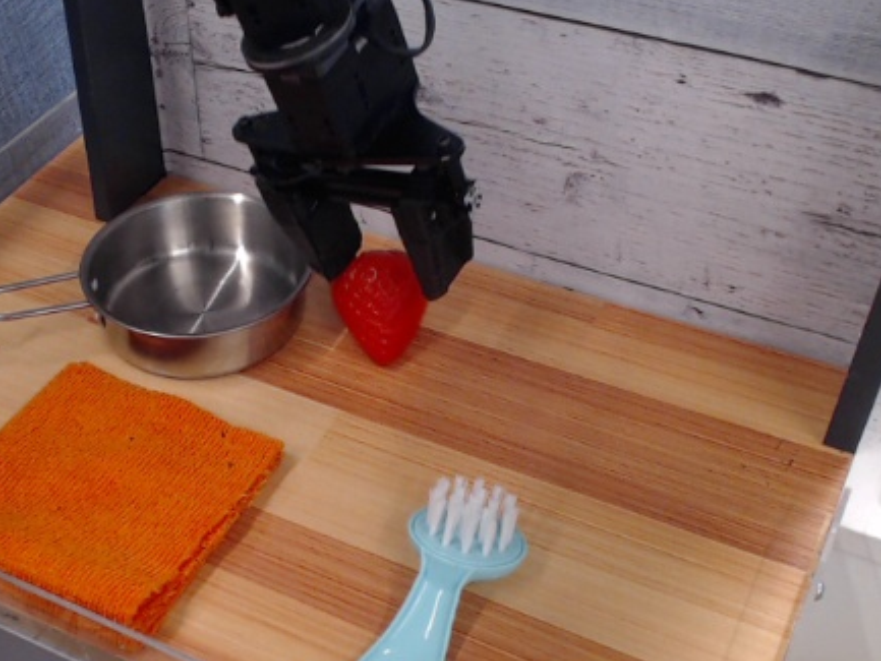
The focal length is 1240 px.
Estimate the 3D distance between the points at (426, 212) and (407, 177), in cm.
2.2
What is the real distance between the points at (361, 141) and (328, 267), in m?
0.075
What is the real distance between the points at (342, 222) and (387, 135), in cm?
6.9
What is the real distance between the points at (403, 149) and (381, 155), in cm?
0.8
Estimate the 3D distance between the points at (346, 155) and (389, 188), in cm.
2.1
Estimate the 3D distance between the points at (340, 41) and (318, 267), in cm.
11.2
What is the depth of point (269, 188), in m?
0.471
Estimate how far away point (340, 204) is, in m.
0.495
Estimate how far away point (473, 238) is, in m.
0.464
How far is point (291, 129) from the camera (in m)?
0.440
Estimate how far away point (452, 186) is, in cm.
42.7
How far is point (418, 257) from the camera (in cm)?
45.1
